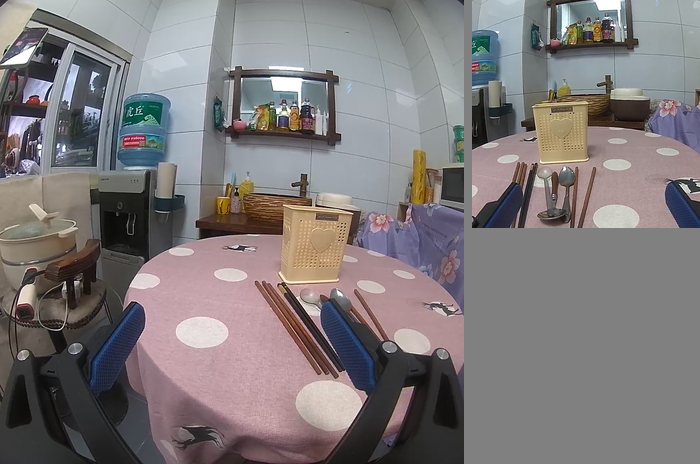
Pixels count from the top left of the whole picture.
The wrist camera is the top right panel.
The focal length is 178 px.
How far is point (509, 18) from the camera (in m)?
1.004
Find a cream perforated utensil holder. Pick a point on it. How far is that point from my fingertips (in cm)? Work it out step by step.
Where the fingertips would meet: at (594, 181), depth ≈ 12.9 cm
Cream perforated utensil holder: at (564, 132), depth ≈ 44.0 cm
Forward = object depth - fingertip depth = 44.0 - 12.9 = 31.1 cm
Right of the fingertips ≈ -7.5 cm
Down from the fingertips ≈ -3.6 cm
Straight-line distance = √(forward² + right² + down²) = √(31.1² + (-7.5)² + (-3.6)²) = 32.2 cm
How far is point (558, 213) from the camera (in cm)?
25.1
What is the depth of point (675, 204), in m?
0.091
